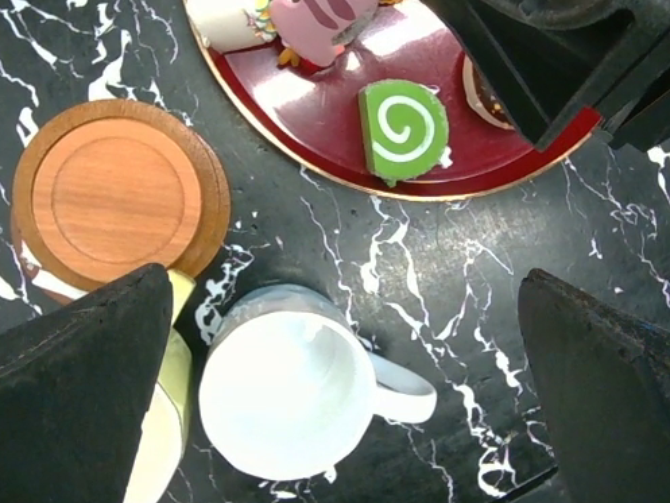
**Looking at this photo, which side of the green swirl roll seen at (399, 107) holds the white mug seen at (297, 387), left or right?**
left

**Using pixel coordinates with the origin at the top-left corner, does the white mug seen at (297, 387) have a larger x value than the green swirl roll seen at (399, 107)?**
no

